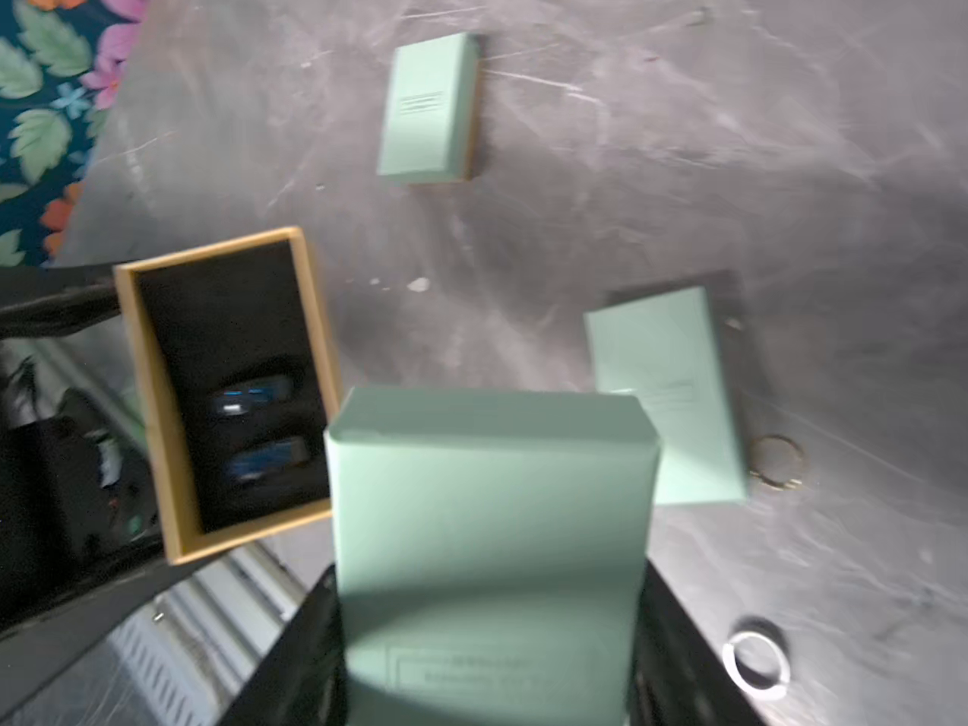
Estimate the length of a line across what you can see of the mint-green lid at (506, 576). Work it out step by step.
Actual span ≈ 4.9 cm
Edges: (336, 576), (643, 576)
Span in pixels = 643 - 336 = 307 px
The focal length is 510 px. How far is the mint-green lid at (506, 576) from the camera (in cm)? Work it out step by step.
Depth = focal length × actual span / span in pixels = 510 × 4.9 / 307 = 8.1 cm
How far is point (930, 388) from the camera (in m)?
0.194
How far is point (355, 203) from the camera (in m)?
0.357
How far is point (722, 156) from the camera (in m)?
0.244
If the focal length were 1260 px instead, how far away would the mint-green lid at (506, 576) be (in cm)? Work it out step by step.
Depth = focal length × actual span / span in pixels = 1260 × 4.9 / 307 = 20.1 cm
